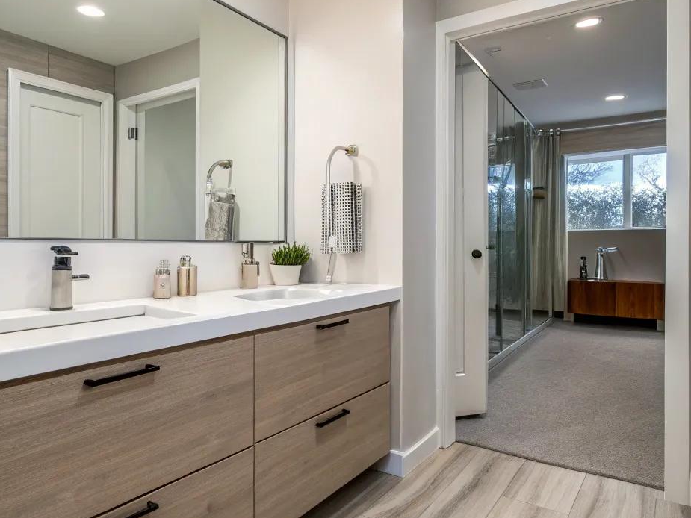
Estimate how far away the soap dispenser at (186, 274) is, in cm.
191.6
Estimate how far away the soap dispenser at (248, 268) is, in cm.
224.2
